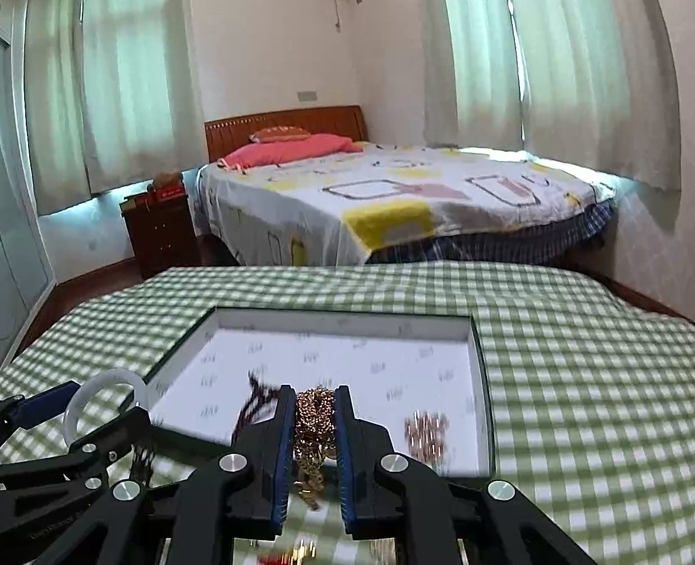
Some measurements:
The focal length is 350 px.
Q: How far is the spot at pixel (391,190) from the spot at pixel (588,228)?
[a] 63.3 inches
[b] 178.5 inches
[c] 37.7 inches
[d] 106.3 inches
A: [c] 37.7 inches
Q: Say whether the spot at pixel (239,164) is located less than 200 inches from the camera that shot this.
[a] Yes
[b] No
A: [a] Yes
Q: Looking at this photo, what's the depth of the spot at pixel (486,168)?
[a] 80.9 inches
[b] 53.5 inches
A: [b] 53.5 inches
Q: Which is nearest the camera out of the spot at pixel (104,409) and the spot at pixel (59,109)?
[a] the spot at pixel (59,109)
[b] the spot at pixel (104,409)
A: [b] the spot at pixel (104,409)
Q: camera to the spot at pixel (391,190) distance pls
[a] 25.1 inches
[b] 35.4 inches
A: [b] 35.4 inches
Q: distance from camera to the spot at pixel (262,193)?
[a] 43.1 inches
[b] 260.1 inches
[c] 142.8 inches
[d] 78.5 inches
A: [a] 43.1 inches
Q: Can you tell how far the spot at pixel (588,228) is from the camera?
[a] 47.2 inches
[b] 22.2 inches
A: [a] 47.2 inches
